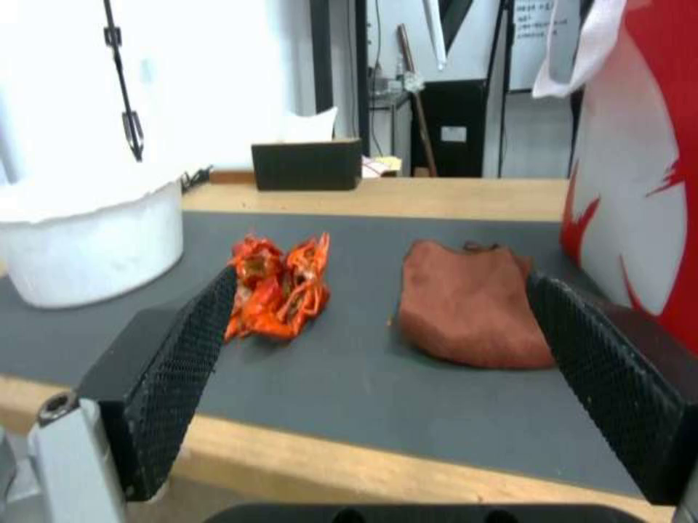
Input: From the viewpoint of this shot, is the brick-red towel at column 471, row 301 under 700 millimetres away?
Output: Yep.
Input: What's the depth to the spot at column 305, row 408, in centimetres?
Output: Roughly 26.7 centimetres.
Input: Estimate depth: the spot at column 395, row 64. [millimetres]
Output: Roughly 2626 millimetres.
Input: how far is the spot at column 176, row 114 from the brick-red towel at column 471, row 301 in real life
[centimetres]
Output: Roughly 89.2 centimetres.
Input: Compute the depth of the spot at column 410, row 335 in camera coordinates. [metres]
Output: Roughly 0.303 metres.
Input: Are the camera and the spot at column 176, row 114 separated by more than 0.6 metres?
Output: Yep.
